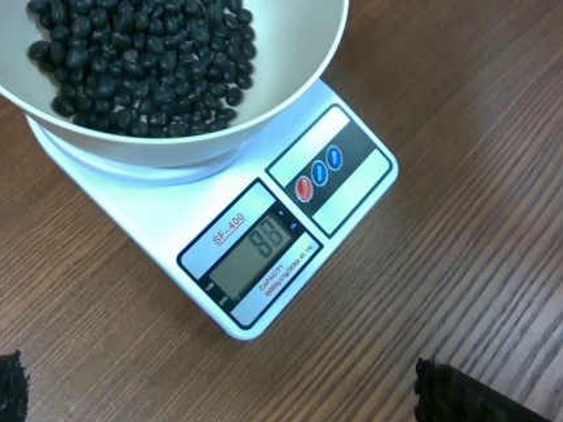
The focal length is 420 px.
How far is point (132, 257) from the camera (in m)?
0.24
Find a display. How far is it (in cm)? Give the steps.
Location: (260, 249)
Edges: (222, 290), (281, 224)
Apparent size = sqrt((281 - 222)^2 + (290 - 224)^2) = 89 px
Actual size ≈ 5.0 cm
Depth = focal length * actual size / apparent size = 420 * 5.0 / 89 = 23.6 cm
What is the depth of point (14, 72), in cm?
19.5
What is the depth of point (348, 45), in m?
0.30
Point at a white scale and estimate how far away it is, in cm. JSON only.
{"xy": [239, 220], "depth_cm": 23.6}
